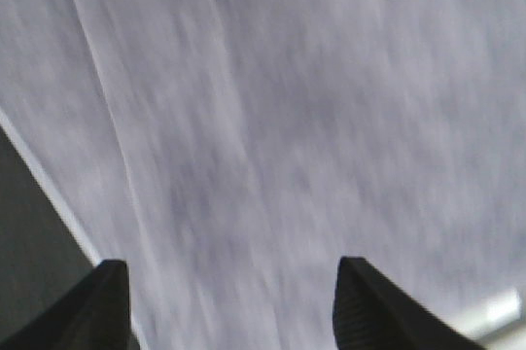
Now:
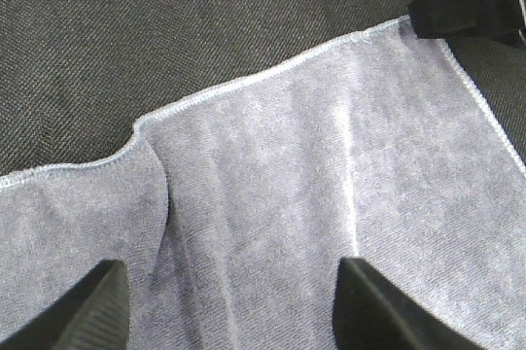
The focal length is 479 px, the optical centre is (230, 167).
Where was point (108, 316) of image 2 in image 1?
on the gripper
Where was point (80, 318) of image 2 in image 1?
on the gripper
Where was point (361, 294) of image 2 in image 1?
on the gripper
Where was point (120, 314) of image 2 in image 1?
on the gripper
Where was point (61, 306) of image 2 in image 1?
on the gripper
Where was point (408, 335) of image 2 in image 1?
on the gripper
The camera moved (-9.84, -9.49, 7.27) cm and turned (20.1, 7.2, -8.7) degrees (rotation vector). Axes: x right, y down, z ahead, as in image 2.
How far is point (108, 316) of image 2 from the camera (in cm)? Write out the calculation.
Match in image 1: it moves with the camera, so can't triangulate
Depth by eye ≈ 10.1 cm
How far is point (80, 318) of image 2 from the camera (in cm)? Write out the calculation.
Match in image 1: it moves with the camera, so can't triangulate
Depth by eye ≈ 8.8 cm
